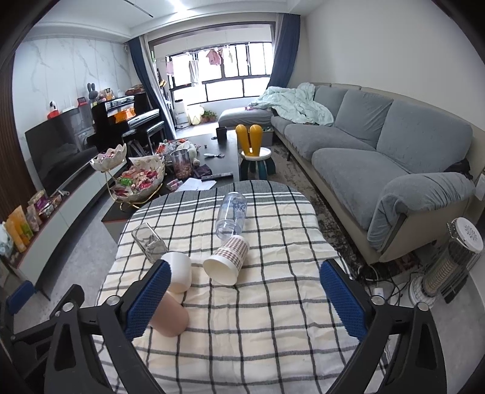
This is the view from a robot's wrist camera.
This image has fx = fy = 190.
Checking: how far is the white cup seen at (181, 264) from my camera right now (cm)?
~34.0 cm
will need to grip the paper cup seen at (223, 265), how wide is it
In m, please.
~0.059 m
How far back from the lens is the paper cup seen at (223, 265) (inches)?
~12.9 in
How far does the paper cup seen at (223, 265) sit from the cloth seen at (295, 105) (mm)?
~2267 mm
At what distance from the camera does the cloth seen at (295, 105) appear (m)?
~2.006 m
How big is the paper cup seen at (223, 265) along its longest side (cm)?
~10.3 cm
